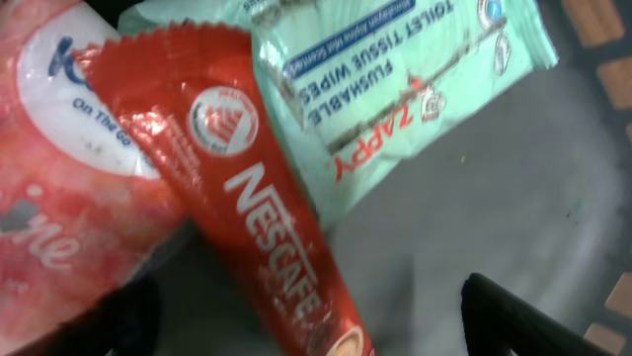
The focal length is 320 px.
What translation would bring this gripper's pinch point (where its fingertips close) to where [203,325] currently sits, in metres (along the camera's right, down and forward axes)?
(-0.036, 0.014, 0.008)

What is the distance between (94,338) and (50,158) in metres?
0.040

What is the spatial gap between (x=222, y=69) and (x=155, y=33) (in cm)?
1.6

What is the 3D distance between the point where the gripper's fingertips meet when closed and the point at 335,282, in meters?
0.007

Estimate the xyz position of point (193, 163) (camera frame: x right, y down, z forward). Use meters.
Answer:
(-0.027, -0.003, 0.071)

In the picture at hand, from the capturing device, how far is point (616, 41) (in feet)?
0.405

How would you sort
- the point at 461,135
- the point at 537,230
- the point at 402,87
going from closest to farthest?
the point at 402,87, the point at 461,135, the point at 537,230

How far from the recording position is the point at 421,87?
96 millimetres

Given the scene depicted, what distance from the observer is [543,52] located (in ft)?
0.388

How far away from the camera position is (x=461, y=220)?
0.449 feet

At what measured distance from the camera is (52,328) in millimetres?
71

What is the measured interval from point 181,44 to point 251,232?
0.046m

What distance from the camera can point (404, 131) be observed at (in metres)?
0.097

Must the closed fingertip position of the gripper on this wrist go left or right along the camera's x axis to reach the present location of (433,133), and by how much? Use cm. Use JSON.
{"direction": "right", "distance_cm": 3.8}

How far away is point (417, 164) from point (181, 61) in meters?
0.091

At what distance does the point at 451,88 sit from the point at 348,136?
1.55 inches

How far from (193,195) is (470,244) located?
0.393 feet

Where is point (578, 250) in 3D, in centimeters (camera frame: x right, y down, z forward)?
(13.3, 3.6, 16.1)

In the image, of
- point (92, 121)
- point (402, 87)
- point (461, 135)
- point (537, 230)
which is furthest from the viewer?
point (537, 230)

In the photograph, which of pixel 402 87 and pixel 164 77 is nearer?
pixel 164 77

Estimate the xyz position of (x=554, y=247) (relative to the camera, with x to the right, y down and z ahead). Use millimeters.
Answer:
(118, 34, 157)

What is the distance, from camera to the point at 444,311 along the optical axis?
0.139 m

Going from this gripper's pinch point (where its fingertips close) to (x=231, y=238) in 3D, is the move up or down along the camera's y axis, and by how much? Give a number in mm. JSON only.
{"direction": "up", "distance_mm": 19}

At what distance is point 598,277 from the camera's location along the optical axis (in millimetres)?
158

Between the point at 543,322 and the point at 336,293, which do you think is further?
the point at 336,293

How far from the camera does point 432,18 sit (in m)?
0.094

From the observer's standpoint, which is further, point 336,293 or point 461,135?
point 461,135
